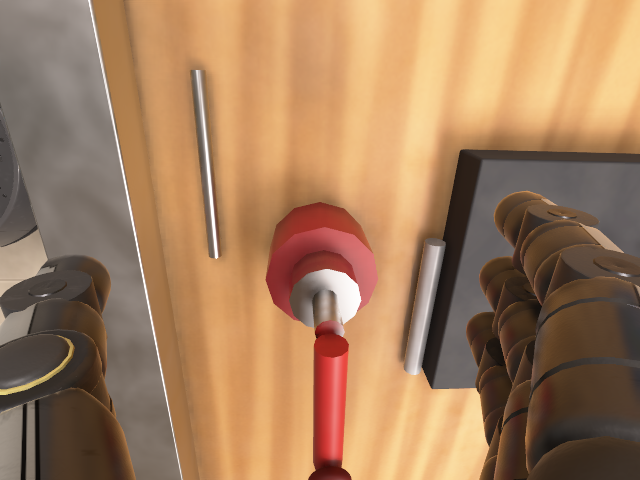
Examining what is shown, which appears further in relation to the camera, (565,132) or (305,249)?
(565,132)

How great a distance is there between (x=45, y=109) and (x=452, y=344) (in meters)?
0.32

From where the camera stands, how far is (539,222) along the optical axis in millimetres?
118

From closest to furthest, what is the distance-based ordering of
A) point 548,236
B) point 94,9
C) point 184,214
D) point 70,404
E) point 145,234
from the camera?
point 70,404 → point 548,236 → point 94,9 → point 145,234 → point 184,214

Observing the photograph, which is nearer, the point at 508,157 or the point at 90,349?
the point at 90,349

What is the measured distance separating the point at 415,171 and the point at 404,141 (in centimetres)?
2.4

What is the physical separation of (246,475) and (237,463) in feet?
0.07

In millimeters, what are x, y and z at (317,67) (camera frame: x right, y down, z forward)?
(-2, -112, 234)

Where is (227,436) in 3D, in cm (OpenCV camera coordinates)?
(-9.5, 20.2, 37.0)

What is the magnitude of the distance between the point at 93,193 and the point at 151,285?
7.3 cm

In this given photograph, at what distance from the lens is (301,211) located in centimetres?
26.2

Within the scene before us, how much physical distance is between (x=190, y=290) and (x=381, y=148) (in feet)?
0.62

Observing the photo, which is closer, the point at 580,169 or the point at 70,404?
the point at 70,404

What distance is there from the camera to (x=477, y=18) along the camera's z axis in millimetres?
228

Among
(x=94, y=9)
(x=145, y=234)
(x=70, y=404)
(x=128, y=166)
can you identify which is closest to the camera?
(x=70, y=404)

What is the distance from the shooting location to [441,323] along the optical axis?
0.954 ft

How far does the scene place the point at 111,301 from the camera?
0.25 meters

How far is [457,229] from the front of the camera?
263mm

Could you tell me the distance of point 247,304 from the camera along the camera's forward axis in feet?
1.00

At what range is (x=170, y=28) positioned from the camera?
0.22 meters

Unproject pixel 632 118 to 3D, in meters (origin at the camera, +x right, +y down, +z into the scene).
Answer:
(0.226, -0.088, 0.260)

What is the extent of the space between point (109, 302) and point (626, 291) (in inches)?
10.85

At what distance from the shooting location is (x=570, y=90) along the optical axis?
0.25 metres
